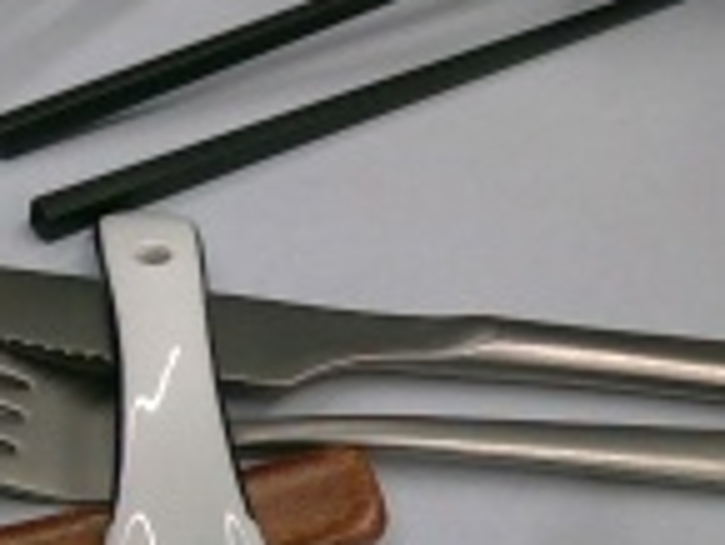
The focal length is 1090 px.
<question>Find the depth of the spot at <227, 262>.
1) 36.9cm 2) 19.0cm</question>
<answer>2</answer>
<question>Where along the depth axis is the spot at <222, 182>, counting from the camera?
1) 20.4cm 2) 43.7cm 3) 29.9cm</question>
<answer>1</answer>
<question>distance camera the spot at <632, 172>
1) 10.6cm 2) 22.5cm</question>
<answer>2</answer>
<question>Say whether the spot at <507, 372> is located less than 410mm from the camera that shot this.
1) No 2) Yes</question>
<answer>2</answer>
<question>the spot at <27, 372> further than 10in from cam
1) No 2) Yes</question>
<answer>1</answer>
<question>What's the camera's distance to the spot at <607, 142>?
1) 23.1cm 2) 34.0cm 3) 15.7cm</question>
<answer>1</answer>
